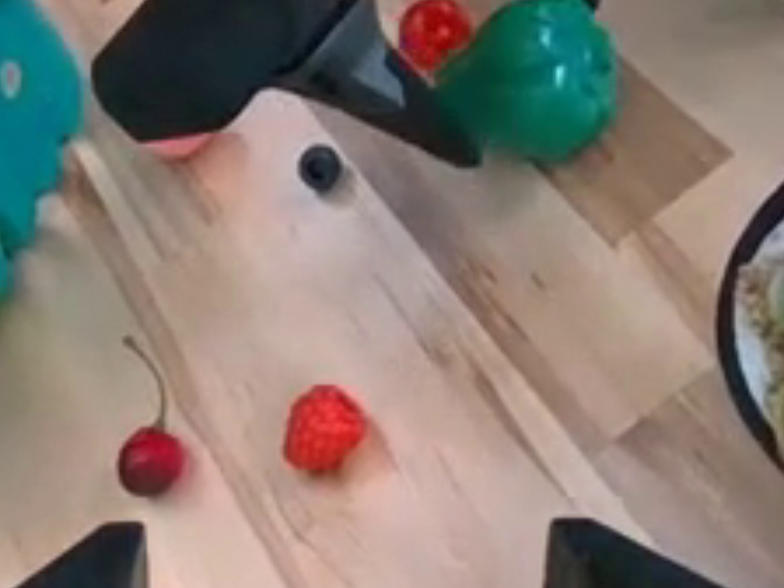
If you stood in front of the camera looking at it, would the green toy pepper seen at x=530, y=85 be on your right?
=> no
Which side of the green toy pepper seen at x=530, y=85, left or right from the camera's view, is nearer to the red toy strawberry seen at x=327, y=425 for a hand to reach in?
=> left
